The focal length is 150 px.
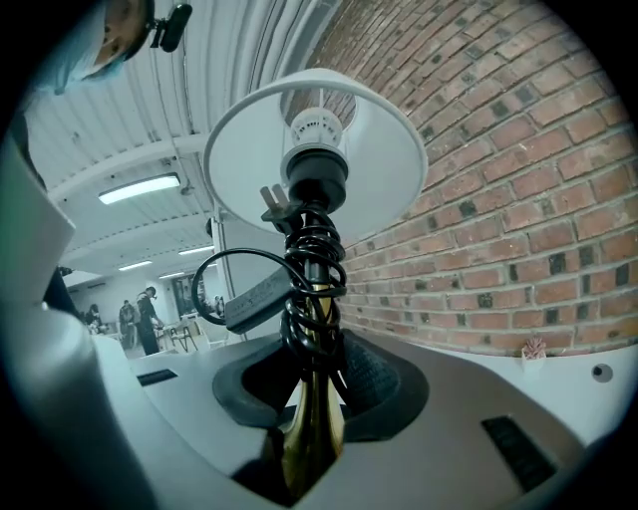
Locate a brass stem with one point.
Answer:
[311, 429]

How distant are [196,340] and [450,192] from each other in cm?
463.5

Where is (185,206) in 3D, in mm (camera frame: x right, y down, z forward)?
(-2537, -920, 2182)

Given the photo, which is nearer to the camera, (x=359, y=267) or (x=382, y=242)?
(x=382, y=242)

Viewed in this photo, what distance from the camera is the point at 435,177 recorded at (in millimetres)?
324

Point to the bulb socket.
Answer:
(316,160)

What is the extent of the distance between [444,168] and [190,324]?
4693 millimetres

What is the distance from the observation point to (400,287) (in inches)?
19.71

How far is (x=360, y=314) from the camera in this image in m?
0.731

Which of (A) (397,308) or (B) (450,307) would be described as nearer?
(B) (450,307)

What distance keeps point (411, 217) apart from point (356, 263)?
336 millimetres

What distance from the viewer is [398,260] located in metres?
0.493

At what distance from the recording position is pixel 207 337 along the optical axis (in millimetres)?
1513

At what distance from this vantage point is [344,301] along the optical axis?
2.776 feet

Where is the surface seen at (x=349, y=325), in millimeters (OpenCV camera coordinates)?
(166, 413, 839)

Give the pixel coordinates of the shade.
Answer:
[389,140]

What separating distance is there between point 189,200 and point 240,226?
94.77 inches

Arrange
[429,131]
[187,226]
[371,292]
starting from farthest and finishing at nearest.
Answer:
[187,226] > [371,292] > [429,131]

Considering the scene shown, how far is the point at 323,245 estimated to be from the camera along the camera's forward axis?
3.92 inches

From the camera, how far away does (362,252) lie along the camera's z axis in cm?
64.5
